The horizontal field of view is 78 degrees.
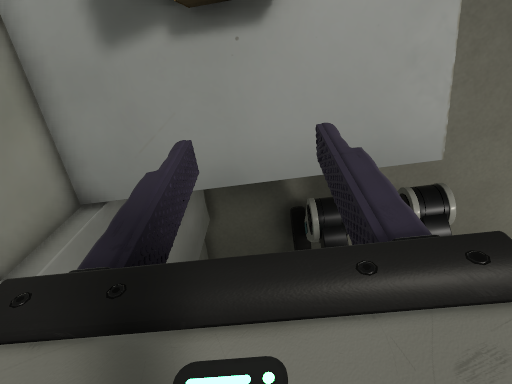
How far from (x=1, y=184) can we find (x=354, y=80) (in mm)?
480

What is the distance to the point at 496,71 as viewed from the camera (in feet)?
3.499

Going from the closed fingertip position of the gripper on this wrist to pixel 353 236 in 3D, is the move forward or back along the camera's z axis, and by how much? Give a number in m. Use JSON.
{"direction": "back", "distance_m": 0.082}

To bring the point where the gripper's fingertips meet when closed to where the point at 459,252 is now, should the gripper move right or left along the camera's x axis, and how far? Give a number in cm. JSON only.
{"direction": "right", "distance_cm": 4.7}

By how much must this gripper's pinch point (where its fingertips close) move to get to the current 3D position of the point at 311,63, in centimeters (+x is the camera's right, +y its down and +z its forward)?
(7.7, -15.0, 23.4)

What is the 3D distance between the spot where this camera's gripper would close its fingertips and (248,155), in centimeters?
29.3

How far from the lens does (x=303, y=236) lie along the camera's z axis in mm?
1120

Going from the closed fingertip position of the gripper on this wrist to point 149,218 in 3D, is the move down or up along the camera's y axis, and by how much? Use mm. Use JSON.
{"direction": "down", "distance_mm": 38}

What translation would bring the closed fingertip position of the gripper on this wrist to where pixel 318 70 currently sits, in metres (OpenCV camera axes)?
(0.088, -0.142, 0.238)

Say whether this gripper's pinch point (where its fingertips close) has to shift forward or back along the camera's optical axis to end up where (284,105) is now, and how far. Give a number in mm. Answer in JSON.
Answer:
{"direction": "forward", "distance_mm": 259}

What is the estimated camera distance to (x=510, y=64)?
3.467 ft

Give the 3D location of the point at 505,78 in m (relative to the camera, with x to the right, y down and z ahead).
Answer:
(0.844, -0.384, 1.076)

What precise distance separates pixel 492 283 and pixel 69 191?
0.575 metres

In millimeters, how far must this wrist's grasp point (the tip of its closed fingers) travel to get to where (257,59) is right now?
280

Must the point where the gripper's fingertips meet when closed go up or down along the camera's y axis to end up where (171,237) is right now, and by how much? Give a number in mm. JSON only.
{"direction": "down", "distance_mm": 49}

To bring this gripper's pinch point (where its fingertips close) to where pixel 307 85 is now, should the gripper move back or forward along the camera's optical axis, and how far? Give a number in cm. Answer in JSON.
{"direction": "forward", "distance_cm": 24.6}

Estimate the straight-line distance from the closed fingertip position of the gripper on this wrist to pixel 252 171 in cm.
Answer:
30.3

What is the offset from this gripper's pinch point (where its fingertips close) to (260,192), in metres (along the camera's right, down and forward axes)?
(0.018, 0.030, 1.060)

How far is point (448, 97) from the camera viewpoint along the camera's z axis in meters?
0.458

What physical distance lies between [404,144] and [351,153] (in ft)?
1.270
